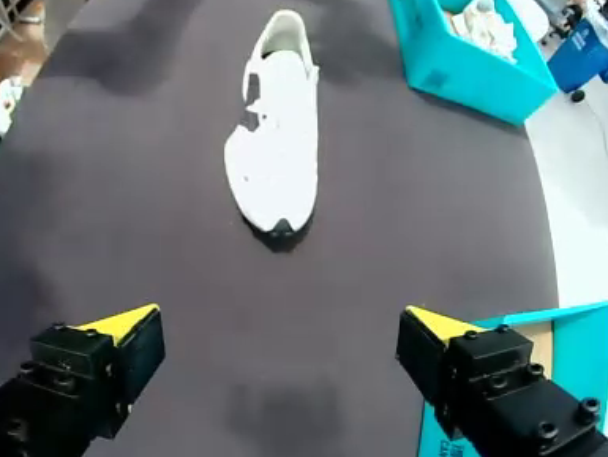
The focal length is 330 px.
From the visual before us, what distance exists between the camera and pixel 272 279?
15.13 inches

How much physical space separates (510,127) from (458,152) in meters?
0.21

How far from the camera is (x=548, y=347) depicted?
0.44 metres

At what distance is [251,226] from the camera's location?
1.301ft

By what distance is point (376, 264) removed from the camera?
422 mm

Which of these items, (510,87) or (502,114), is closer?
(510,87)

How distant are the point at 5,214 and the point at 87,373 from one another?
16.52 inches

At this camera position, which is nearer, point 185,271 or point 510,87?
point 185,271

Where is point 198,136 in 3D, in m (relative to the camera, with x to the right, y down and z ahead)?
(-0.140, -0.120, 0.413)

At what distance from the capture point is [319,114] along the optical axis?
47.2 cm

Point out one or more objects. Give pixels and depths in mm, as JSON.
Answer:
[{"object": "shoe", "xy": [286, 128], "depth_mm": 348}]

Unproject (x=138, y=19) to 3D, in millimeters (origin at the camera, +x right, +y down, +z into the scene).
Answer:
(-292, -363, 450)

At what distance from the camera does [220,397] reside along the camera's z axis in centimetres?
32.8

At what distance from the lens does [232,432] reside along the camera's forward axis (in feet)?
1.05

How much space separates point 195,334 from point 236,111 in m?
0.30

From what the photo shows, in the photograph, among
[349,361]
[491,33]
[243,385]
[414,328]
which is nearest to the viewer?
[414,328]

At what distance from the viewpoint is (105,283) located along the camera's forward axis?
32.9 centimetres

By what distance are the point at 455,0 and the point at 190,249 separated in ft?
2.81
